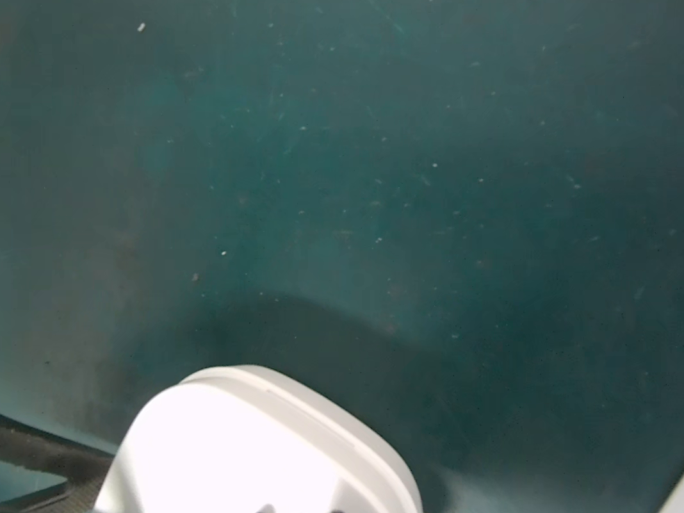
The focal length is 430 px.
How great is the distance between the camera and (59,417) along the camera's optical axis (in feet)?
0.56

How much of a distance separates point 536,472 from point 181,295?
0.441ft

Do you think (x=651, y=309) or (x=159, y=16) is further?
(x=159, y=16)

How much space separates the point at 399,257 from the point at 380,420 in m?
0.05

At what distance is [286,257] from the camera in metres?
0.16

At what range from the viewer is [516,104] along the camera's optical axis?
148 millimetres

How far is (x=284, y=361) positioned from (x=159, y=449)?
0.05m

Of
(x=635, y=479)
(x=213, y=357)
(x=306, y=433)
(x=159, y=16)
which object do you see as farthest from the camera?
(x=159, y=16)

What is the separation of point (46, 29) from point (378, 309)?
19.5cm

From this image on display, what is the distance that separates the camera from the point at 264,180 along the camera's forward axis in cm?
16.3

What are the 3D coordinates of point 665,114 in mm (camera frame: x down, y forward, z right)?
(-38, 139, 94)

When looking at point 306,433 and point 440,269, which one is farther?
point 440,269

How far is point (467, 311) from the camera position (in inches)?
5.55

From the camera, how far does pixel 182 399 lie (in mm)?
113

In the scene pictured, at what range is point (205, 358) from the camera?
0.16 meters

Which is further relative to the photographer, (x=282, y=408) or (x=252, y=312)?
(x=252, y=312)

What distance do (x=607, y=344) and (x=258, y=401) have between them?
4.02 inches

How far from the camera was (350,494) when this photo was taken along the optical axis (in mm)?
98

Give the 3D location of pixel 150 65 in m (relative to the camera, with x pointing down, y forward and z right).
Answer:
(-0.074, 0.181, -0.081)

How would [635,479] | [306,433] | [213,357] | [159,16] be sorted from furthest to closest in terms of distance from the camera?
[159,16] → [213,357] → [635,479] → [306,433]

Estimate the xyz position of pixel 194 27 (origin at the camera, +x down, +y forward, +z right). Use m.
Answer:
(-0.086, 0.179, -0.060)

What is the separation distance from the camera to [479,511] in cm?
13.2

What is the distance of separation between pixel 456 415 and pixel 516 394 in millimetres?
19
